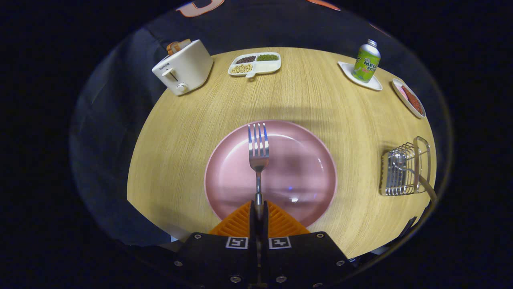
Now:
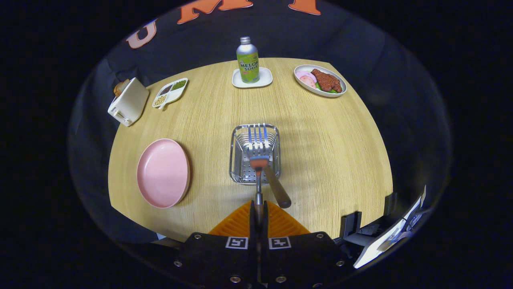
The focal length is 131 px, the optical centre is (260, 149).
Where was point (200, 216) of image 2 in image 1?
hidden
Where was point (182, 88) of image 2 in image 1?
[276, 61]
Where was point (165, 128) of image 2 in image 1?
[263, 104]
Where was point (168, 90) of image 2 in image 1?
[250, 59]
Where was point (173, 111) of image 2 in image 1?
[271, 86]
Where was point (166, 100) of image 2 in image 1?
[254, 70]
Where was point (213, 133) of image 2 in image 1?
[349, 129]
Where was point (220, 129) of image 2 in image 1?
[356, 126]
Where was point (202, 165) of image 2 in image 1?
[339, 170]
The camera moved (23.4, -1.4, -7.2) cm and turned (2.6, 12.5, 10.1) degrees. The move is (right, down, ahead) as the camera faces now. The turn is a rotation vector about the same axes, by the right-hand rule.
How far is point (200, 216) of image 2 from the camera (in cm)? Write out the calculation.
Same point in image 1: hidden, so can't triangulate
Depth by eye ≈ 24.4 cm
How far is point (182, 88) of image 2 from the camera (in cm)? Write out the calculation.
Same point in image 1: (276, 61)
Lens distortion: too large to triangulate
Depth by eye ≈ 39.2 cm
